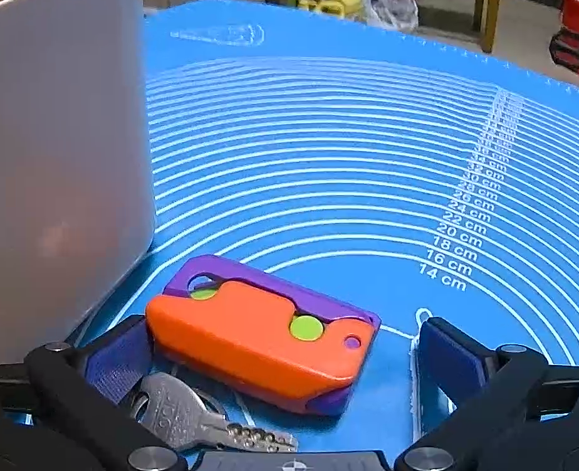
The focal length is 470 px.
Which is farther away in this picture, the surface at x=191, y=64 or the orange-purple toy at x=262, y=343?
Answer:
The surface at x=191, y=64.
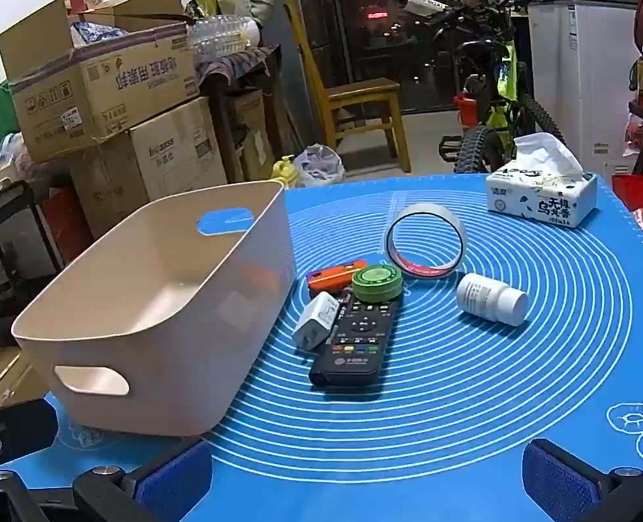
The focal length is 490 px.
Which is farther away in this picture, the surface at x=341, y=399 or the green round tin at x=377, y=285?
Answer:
The green round tin at x=377, y=285.
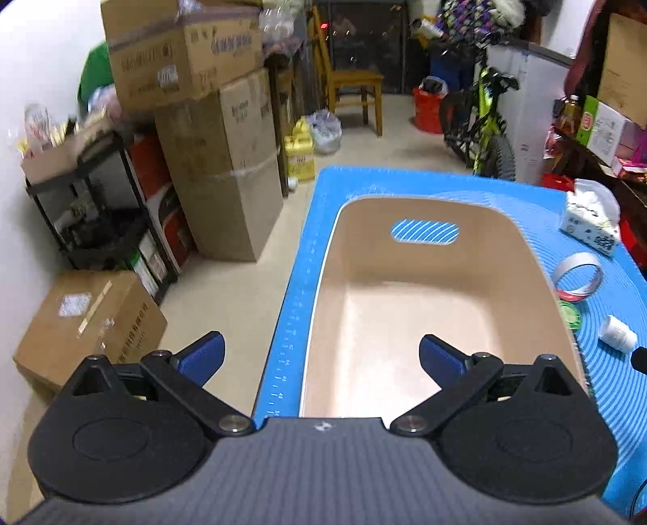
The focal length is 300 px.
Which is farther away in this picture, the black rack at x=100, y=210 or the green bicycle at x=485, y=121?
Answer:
The green bicycle.
